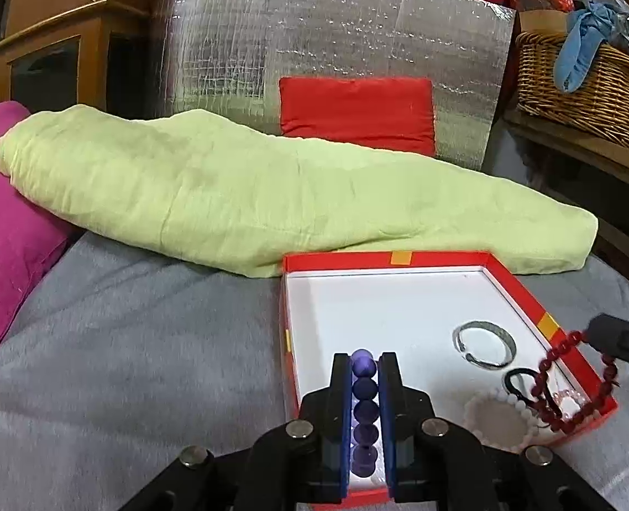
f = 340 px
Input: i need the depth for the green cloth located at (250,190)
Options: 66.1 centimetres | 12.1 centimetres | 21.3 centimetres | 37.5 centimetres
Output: 37.5 centimetres
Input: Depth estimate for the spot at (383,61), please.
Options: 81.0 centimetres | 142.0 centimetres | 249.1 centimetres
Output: 81.0 centimetres
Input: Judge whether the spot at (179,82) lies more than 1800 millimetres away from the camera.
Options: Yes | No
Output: No
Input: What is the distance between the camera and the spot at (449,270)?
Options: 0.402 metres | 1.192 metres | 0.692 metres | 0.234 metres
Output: 0.402 metres
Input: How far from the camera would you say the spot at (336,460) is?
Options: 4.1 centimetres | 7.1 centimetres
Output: 7.1 centimetres
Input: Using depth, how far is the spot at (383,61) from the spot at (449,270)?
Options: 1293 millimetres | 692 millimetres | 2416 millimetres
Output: 692 millimetres
